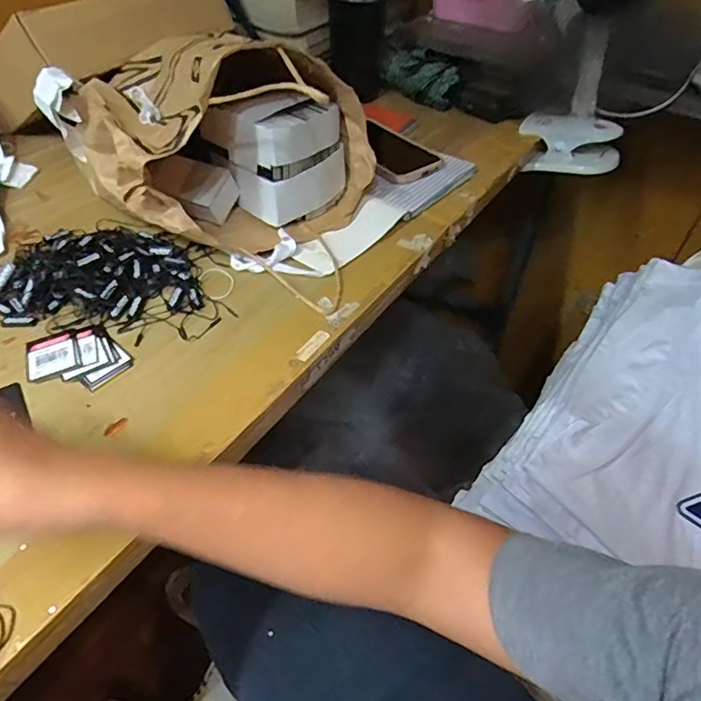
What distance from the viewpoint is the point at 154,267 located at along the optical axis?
1.618 ft

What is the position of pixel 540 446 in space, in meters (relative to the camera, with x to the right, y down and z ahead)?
(0.197, 0.100, 0.537)

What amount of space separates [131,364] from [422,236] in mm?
312

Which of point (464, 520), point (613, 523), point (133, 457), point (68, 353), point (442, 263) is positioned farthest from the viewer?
point (442, 263)

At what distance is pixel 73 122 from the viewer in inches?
22.18

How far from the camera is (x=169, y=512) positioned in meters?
0.266

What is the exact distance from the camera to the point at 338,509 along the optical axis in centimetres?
28.7

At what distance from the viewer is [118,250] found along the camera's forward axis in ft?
1.636

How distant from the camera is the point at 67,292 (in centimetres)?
45.2

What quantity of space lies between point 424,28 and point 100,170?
616 mm

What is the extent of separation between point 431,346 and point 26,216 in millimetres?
678

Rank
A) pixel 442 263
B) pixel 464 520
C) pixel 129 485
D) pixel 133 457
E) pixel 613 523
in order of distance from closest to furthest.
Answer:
pixel 129 485 < pixel 464 520 < pixel 133 457 < pixel 613 523 < pixel 442 263

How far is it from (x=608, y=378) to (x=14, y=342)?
603 millimetres

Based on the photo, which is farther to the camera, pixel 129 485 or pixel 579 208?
pixel 579 208

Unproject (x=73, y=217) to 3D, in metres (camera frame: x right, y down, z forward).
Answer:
(-0.303, -0.145, 0.565)

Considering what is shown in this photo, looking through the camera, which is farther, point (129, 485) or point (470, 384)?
point (470, 384)

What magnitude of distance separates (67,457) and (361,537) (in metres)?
0.159

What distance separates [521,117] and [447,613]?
0.691 metres

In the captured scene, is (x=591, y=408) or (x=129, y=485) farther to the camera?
(x=591, y=408)

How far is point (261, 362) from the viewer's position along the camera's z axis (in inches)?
16.78

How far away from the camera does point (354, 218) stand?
0.563 metres

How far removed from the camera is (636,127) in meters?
0.710

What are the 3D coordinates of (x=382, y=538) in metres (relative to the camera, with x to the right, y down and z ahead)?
(0.017, 0.103, 0.283)
